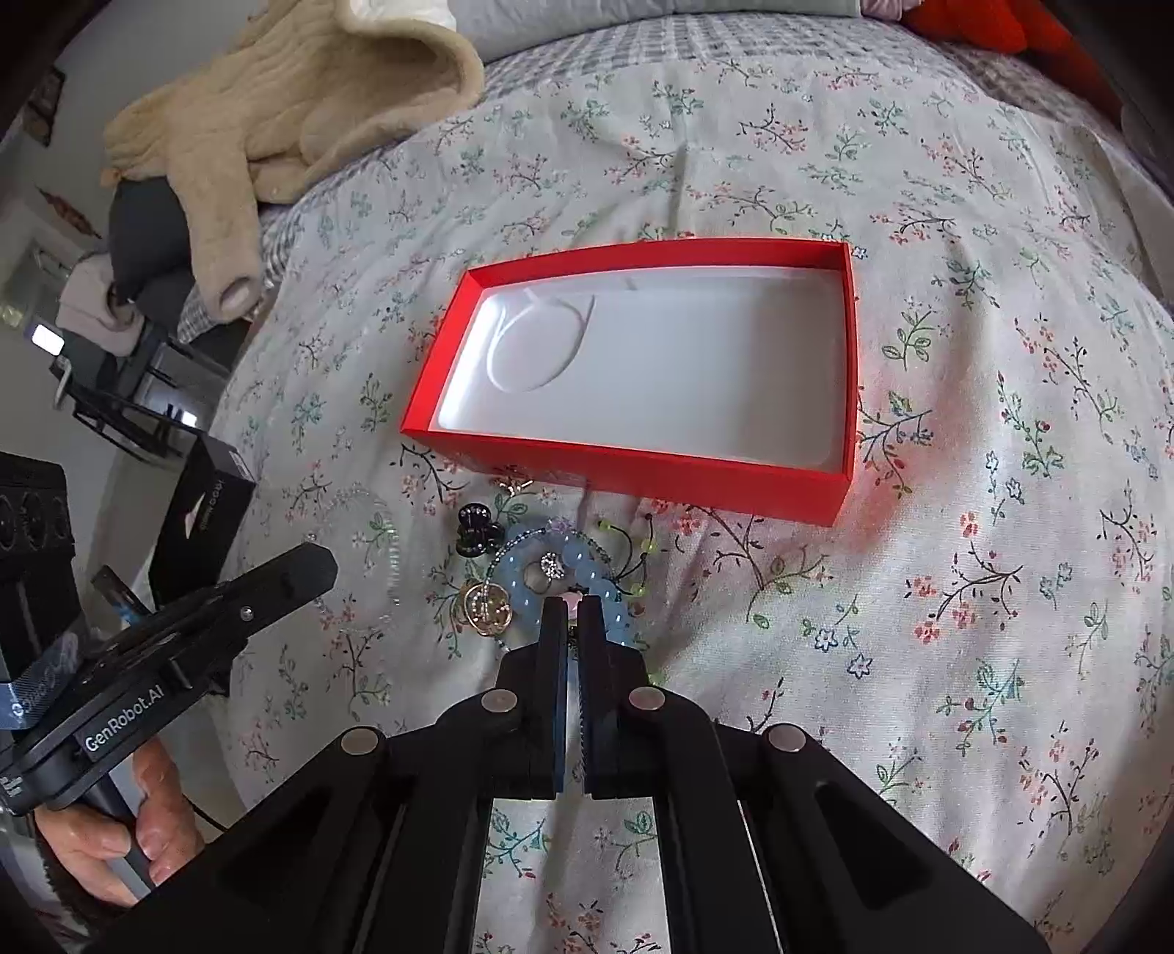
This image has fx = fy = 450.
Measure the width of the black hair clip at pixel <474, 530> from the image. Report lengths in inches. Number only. 0.9
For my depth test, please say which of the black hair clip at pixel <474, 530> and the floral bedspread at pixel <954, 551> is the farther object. black hair clip
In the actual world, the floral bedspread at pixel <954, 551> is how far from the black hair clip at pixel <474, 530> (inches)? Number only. 8.3
